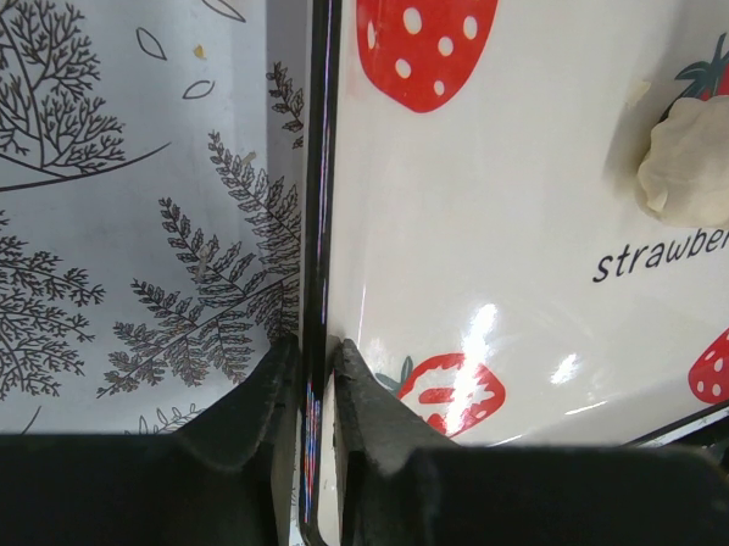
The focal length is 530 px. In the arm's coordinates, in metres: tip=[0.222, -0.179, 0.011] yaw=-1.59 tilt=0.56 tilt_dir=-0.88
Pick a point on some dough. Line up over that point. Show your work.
Dough: at (714, 173)
Where the gripper would land: (313, 349)
Offset right in the picture ≈ 0.127 m
Offset up in the picture ≈ 0.041 m
Picture right, in the arm's axes = (cos(yaw), sin(yaw)) = (cos(-1.59), sin(-1.59)) = (-0.019, -1.000)
Picture up, in the arm's axes = (-sin(yaw), cos(yaw)) = (1.000, -0.019)
Move = offset right × picture right + offset up × picture up = 0.127 × (-0.019, -1.000) + 0.041 × (1.000, -0.019) = (0.039, -0.128) m
Goal = tip + move = (0.222, -0.179) + (0.039, -0.128) = (0.261, -0.307) m
Length of the move = √(0.039² + (-0.128)²) = 0.134 m
Lined up to begin with (within 0.02 m)? 0.134 ≥ 0.02, so no
